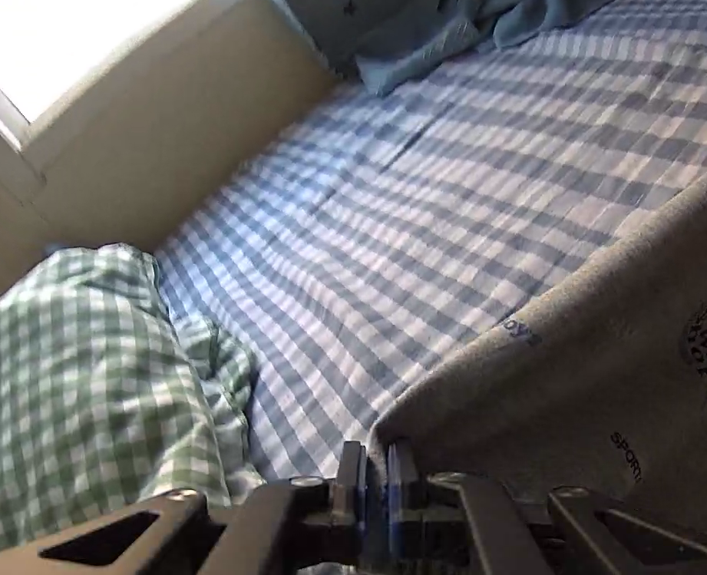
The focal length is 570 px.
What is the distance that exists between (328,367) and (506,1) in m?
0.625

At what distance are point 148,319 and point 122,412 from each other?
11.1cm

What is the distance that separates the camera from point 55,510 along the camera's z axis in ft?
1.059

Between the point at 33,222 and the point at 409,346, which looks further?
the point at 33,222

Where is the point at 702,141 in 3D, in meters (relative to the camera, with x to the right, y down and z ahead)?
(0.288, -0.125, 0.400)

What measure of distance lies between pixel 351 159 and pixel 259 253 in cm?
17.3

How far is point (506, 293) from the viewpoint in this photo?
41.4 cm

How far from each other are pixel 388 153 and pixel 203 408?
420 mm

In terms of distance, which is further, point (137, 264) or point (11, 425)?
point (137, 264)

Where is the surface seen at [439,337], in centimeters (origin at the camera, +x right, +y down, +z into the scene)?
(6.4, 3.7, 42.1)

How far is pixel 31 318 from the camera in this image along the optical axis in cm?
42.3

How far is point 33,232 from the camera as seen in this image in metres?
0.831

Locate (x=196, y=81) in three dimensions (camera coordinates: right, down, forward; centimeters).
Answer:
(-26.3, -34.6, 89.0)

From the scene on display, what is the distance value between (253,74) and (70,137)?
32.6 cm

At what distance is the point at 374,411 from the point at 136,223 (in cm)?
66.1

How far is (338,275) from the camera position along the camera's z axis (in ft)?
1.823

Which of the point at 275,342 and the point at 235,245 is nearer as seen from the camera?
the point at 275,342

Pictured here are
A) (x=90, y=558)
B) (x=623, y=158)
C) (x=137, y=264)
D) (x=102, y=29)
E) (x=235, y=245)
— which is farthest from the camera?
(x=102, y=29)

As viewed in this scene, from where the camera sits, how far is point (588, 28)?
2.129ft

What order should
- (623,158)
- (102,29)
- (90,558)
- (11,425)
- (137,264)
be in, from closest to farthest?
(90,558), (11,425), (623,158), (137,264), (102,29)

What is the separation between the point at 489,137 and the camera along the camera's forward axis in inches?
23.04

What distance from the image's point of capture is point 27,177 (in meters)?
0.803

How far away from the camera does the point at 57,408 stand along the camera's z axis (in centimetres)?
36.4
